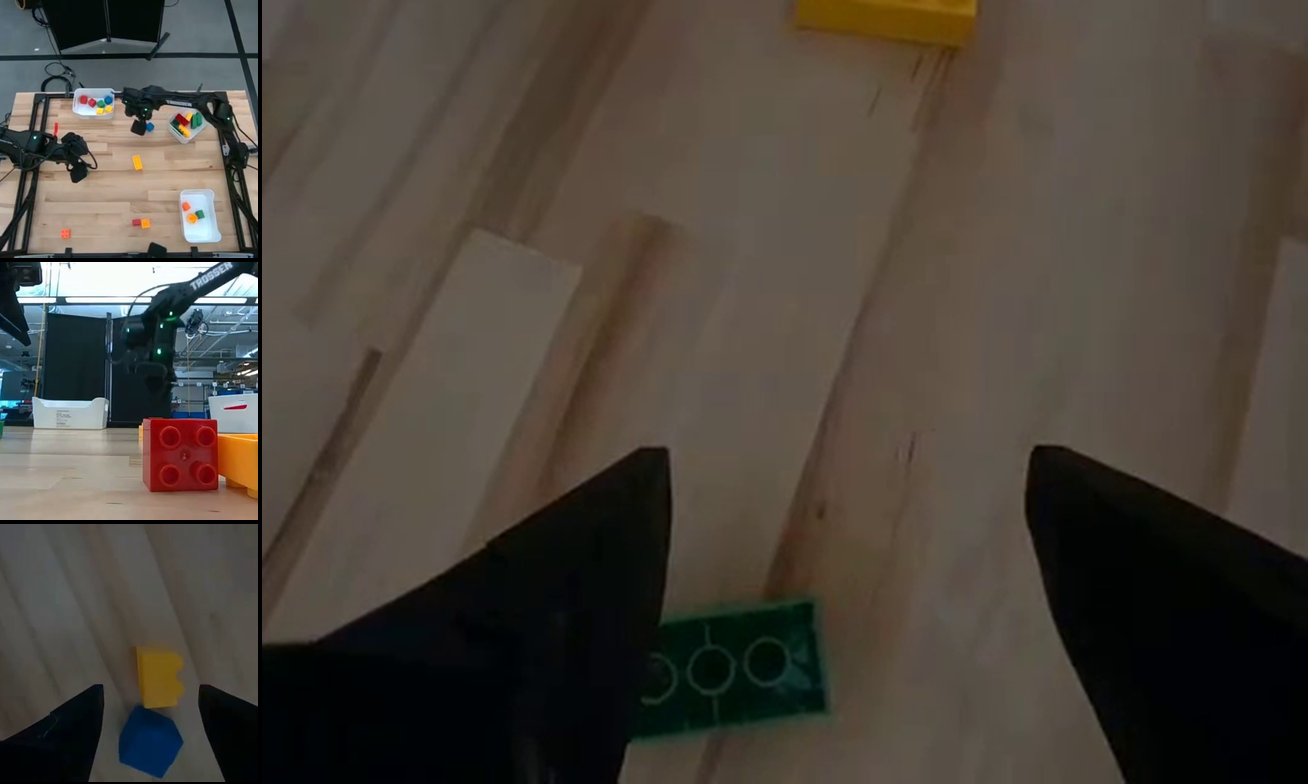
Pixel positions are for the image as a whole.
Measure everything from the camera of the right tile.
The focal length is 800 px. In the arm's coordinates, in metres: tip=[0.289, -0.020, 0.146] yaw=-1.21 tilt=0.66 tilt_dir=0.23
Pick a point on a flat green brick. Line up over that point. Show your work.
Flat green brick: at (729, 662)
Going straight down, the gripper lands at: (772, 555)
Offset right in the picture ≈ -0.014 m
Offset up in the picture ≈ -0.030 m
Picture right, in the arm's axes = (cos(yaw), sin(yaw)) = (cos(-1.21), sin(-1.21)) = (0.353, -0.936)
Picture up, in the arm's axes = (-sin(yaw), cos(yaw)) = (0.936, 0.353)
Move = offset right × picture right + offset up × picture up = -0.014 × (0.353, -0.936) + (-0.030) × (0.936, 0.353) = (-0.033, 0.003) m
Goal = tip + move = (0.289, -0.020) + (-0.033, 0.003) = (0.256, -0.017) m
Distance to move = √((-0.033)² + 0.003²) = 0.033 m
Already lined up (within 0.02 m)? 0.033 ≥ 0.02, so no
